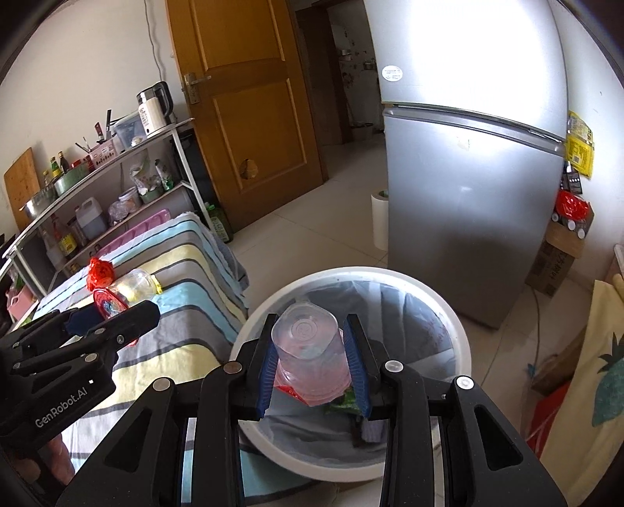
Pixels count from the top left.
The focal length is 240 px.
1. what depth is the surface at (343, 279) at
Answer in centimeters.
That's 29.7 centimeters.
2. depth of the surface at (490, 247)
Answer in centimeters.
The depth is 47.6 centimeters.
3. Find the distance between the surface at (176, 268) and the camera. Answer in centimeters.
The camera is 30.0 centimeters from the surface at (176, 268).
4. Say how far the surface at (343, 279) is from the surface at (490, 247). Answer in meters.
Somewhere around 0.448 meters.
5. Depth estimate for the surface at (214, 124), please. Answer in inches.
That's 40.2 inches.
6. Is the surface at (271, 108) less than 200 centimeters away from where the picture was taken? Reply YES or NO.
YES
